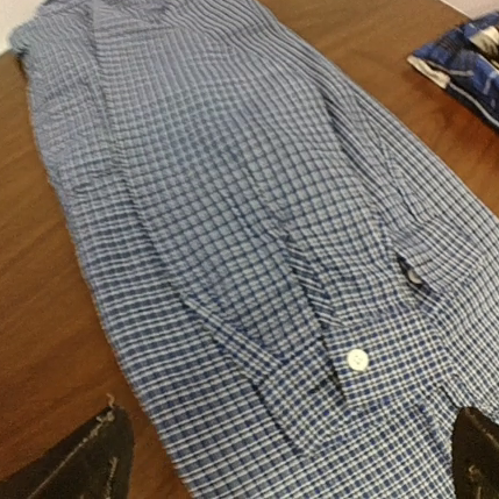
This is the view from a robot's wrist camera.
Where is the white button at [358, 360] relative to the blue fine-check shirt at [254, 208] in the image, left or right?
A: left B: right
B: right
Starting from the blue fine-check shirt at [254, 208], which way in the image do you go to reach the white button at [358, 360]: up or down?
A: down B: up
A: down
